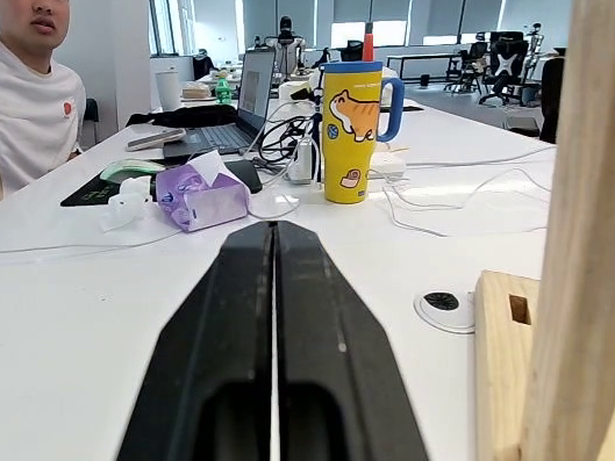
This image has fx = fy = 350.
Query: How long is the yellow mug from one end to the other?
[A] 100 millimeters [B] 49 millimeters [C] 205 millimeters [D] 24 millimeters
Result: C
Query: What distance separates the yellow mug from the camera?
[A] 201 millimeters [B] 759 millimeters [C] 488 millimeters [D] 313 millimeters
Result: C
